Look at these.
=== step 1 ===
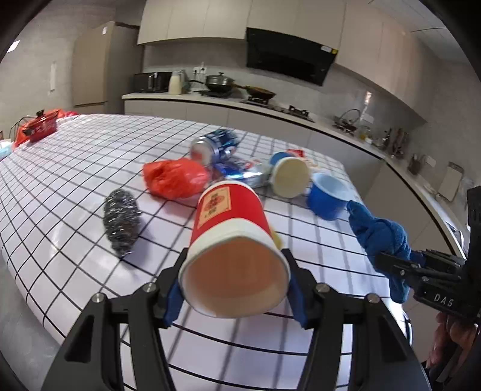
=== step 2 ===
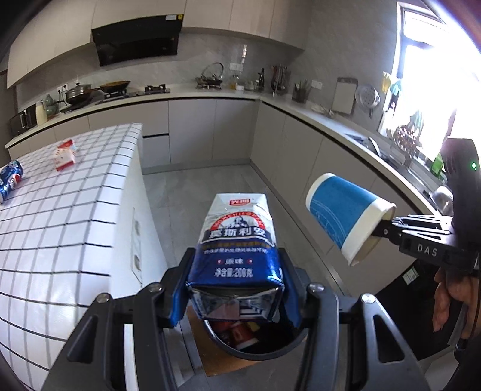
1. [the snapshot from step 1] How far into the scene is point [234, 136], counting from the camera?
0.36 m
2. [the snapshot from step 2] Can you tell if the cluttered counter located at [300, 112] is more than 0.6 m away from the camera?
Yes
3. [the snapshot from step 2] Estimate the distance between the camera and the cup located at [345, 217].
0.14 m
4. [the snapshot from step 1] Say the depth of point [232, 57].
1.57 m
